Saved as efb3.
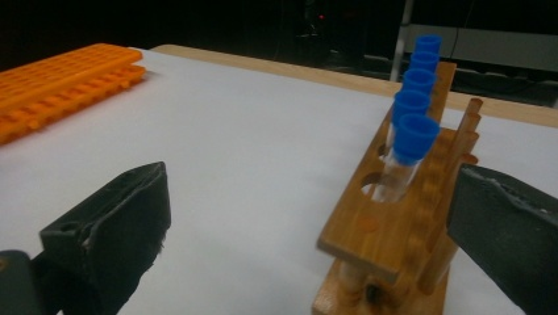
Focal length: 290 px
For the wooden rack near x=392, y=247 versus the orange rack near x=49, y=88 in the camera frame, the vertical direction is down.
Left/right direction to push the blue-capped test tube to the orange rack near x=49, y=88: left.
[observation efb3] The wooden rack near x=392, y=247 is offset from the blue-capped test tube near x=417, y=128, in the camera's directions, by 0.5 inches to the left, 2.0 inches down and 0.2 inches back.
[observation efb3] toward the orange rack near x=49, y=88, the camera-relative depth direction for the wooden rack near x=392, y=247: farther
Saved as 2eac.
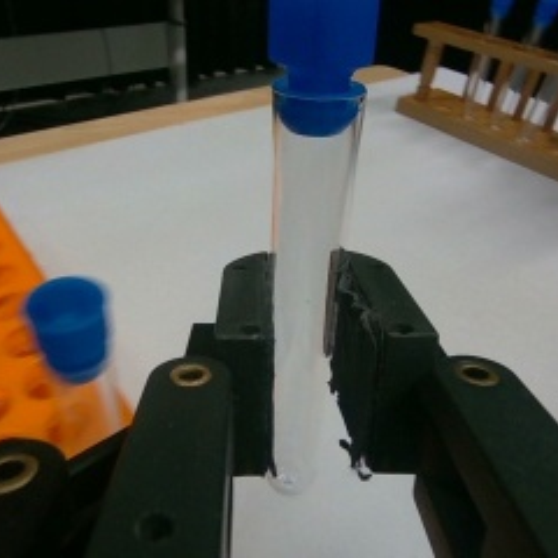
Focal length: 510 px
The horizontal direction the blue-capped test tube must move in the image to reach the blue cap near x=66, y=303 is left.
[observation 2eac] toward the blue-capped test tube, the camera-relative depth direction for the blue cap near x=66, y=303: closer
